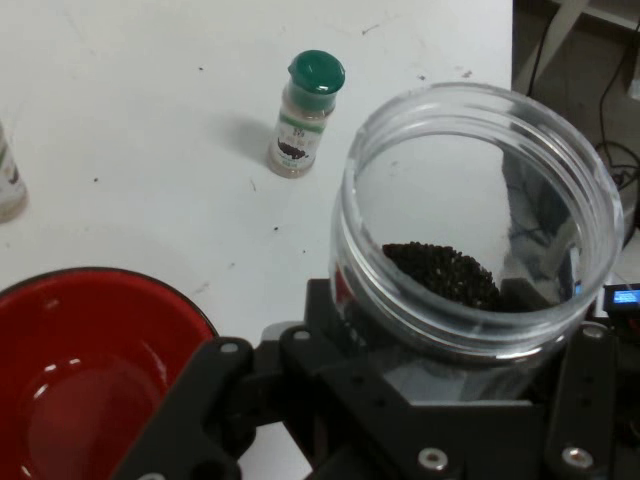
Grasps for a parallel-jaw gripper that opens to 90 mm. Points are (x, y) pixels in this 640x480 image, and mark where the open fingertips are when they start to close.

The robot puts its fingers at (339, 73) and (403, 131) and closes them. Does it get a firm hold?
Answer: No

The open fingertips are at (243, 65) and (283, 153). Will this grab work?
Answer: No

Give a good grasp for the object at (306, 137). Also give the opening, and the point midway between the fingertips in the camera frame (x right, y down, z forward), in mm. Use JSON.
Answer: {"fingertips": [[268, 87], [350, 112]], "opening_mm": 60, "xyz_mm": [-8, -97, 424]}

